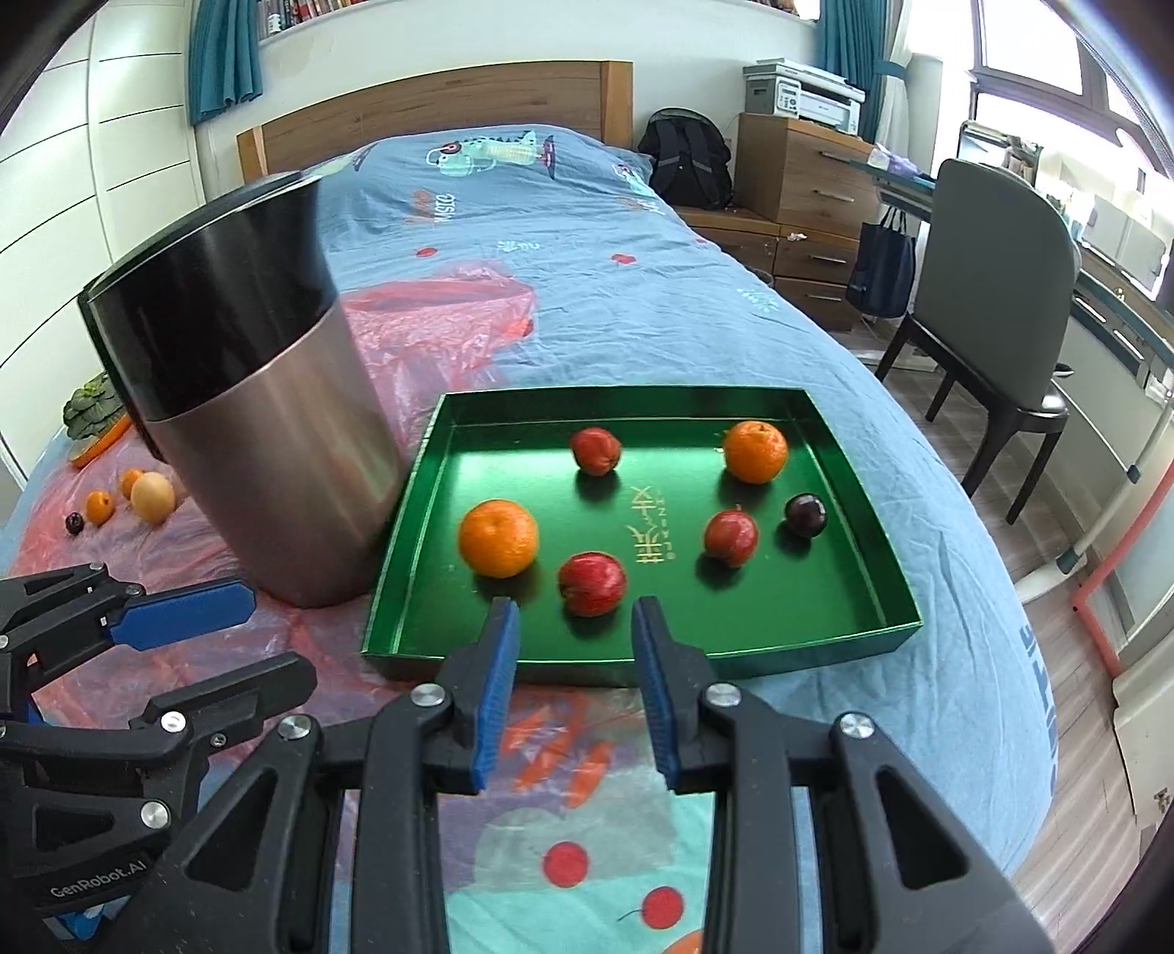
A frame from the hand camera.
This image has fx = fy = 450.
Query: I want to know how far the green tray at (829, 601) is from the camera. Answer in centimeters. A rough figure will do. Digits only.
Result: 24
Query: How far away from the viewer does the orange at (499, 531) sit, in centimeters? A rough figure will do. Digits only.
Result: 24
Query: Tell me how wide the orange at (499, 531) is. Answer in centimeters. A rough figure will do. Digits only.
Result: 4
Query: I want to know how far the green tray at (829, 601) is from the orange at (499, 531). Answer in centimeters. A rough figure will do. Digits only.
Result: 20
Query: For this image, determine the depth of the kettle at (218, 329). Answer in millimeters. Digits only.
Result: 135
